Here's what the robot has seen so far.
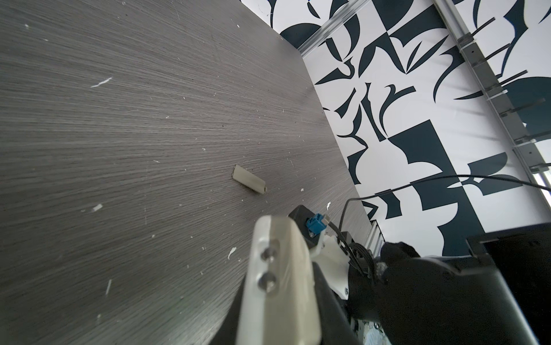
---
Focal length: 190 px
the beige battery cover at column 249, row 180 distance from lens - 30cm
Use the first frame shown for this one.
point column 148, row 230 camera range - 18cm
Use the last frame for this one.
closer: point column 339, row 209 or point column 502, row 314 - Point column 502, row 314
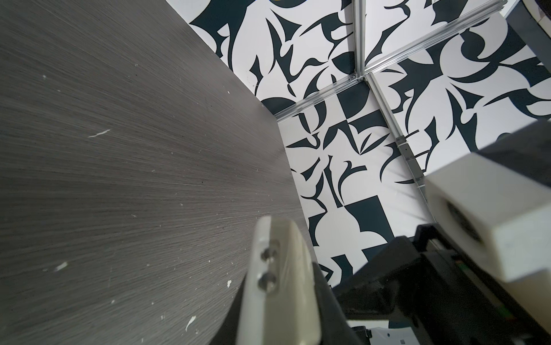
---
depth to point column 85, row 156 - 18cm
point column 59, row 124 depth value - 17cm
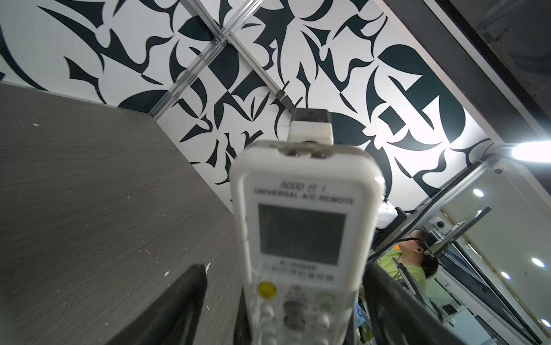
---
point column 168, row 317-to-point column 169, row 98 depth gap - 74cm
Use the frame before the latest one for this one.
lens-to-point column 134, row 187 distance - 21cm
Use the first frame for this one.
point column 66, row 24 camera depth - 18cm
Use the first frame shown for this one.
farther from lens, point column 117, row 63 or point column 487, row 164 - Point column 487, row 164
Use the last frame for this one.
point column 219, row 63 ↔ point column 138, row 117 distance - 37cm
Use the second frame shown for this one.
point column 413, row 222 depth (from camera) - 70cm
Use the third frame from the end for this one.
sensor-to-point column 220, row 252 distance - 22cm
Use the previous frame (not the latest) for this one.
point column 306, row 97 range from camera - 91cm
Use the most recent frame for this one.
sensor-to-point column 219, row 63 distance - 80cm
